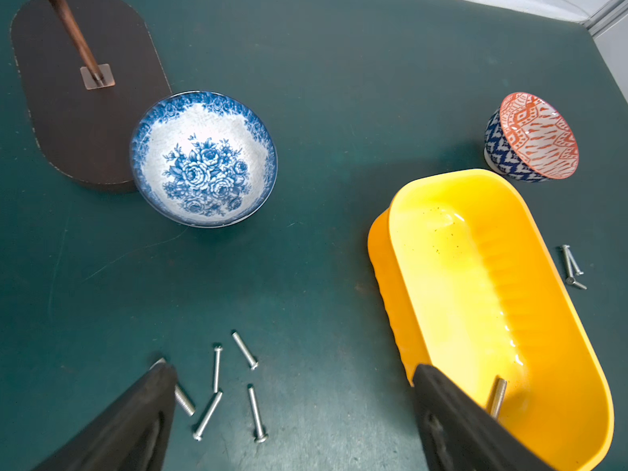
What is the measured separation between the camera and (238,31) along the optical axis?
32.7 centimetres

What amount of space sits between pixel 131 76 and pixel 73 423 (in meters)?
0.283

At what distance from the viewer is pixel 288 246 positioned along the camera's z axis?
0.271 meters

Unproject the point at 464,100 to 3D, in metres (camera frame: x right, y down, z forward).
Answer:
(0.221, -0.188, 0.411)

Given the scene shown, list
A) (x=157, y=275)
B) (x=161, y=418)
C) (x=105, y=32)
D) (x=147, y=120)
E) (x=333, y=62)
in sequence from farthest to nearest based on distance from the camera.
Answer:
(x=333, y=62)
(x=105, y=32)
(x=157, y=275)
(x=147, y=120)
(x=161, y=418)

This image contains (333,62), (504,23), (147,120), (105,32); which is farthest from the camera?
(504,23)

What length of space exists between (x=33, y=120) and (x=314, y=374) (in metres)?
0.323

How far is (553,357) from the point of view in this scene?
27.4 cm

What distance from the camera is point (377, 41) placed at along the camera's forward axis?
39.5cm

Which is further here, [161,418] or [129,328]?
[129,328]

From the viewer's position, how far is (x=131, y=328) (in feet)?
0.695

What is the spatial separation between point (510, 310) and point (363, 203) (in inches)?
7.44

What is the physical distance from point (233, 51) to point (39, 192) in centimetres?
24.6

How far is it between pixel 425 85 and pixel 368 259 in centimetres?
27.0

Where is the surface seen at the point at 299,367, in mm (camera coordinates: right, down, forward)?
(-13, 110, 243)

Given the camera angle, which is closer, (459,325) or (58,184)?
(58,184)

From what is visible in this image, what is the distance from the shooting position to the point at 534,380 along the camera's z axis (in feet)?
0.956

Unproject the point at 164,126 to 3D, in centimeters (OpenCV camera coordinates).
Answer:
(-12.8, -8.8, 22.0)

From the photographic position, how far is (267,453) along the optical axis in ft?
0.715

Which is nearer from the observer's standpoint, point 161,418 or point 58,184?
point 161,418

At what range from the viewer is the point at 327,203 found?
297mm

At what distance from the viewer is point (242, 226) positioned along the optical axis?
26.2 centimetres

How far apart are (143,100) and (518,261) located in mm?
405
